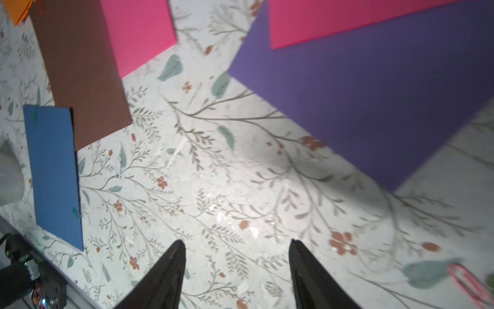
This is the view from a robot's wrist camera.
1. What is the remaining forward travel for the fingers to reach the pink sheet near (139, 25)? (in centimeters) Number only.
15.5
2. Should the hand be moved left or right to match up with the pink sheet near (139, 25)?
left
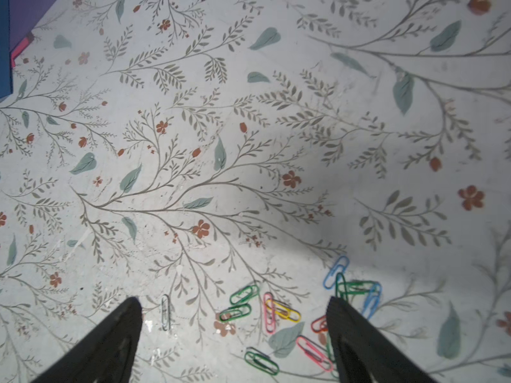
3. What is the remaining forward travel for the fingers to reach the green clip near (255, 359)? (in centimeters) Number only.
3.3
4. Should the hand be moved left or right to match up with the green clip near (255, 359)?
right
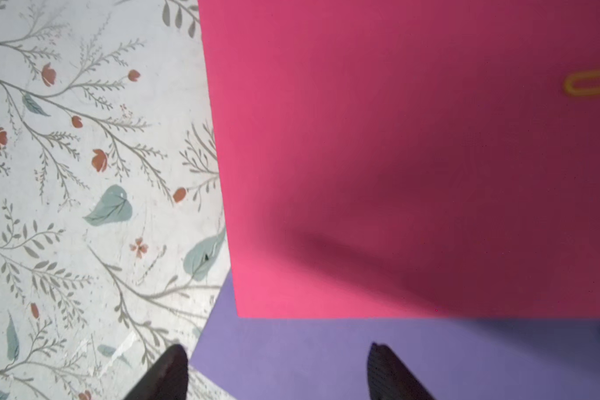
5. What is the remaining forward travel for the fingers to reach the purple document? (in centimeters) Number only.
0.8
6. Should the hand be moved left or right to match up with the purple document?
right
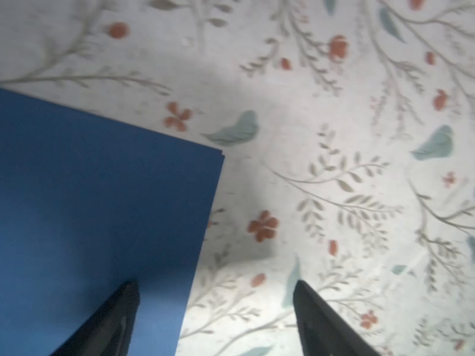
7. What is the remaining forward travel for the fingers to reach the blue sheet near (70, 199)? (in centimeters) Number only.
1.0
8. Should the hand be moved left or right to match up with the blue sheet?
left
